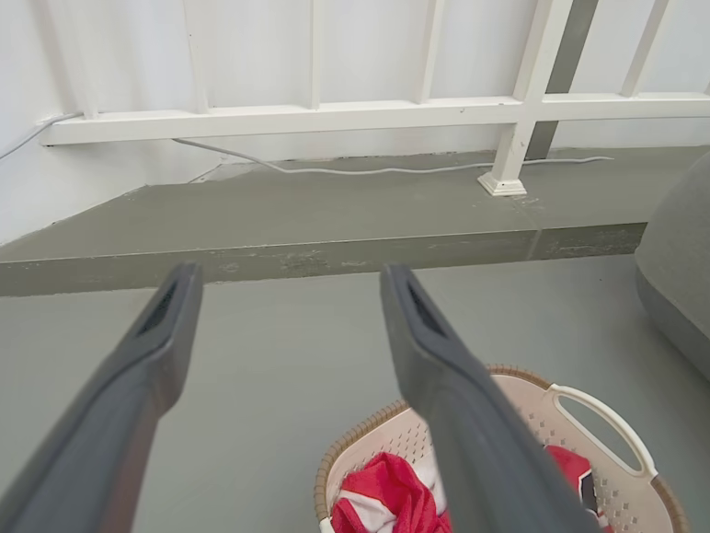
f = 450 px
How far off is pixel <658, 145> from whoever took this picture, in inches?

48.8 inches

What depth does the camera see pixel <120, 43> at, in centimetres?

72.8 centimetres

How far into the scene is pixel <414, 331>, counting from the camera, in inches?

3.5 inches

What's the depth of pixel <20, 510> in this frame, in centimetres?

4.8 centimetres

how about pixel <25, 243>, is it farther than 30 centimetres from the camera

yep

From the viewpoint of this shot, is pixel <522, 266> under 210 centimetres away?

yep

